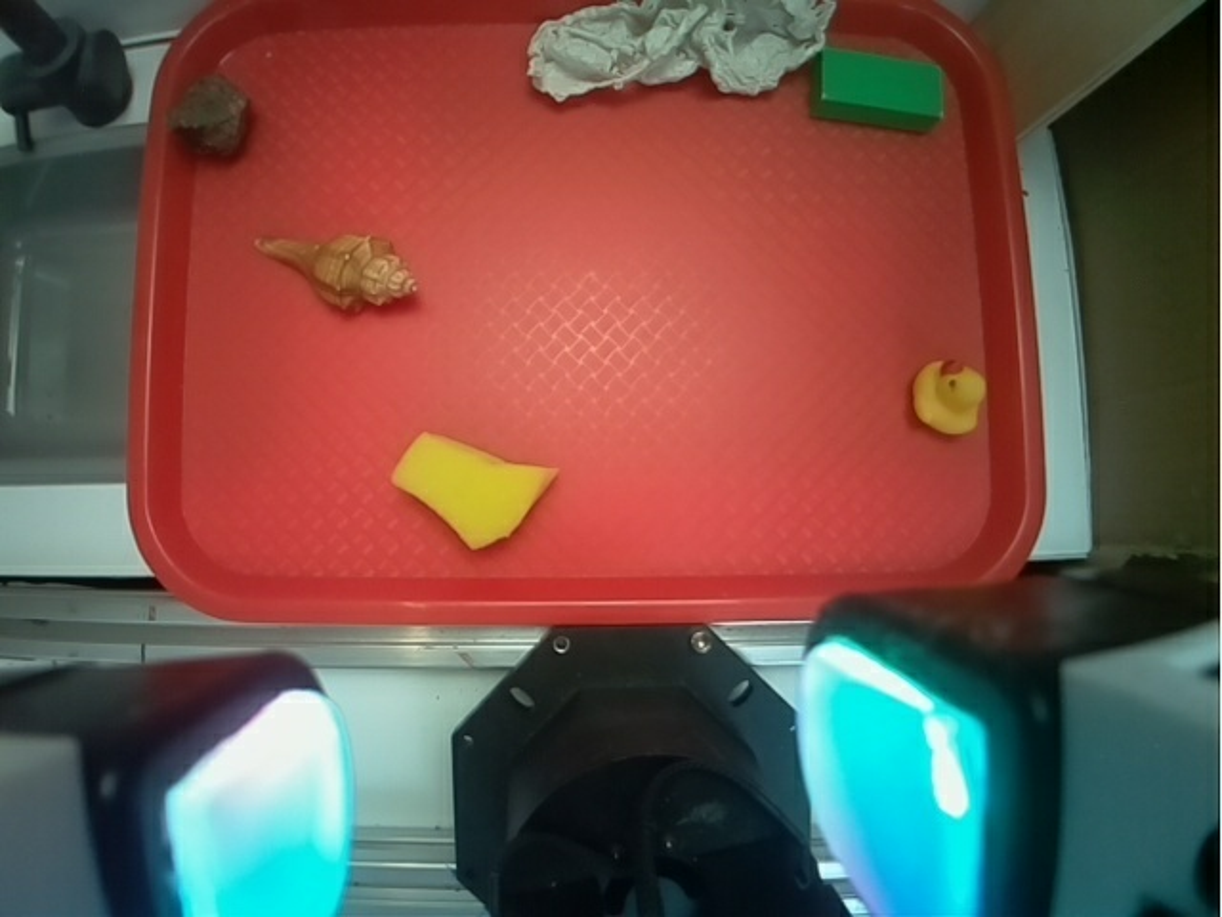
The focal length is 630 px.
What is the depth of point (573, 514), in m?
0.283
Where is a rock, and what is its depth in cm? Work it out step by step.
Location: (212, 115)
Endpoints: (187, 92), (243, 141)
Size in pixels = √((243 − 187)² + (141 − 92)²) = 74 px
Physical size ≈ 3.3 cm
Depth = focal length × physical size ÷ size in pixels = 630 × 3.3 ÷ 74 = 28.1 cm
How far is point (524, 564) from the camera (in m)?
0.282
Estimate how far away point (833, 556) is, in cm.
28.4
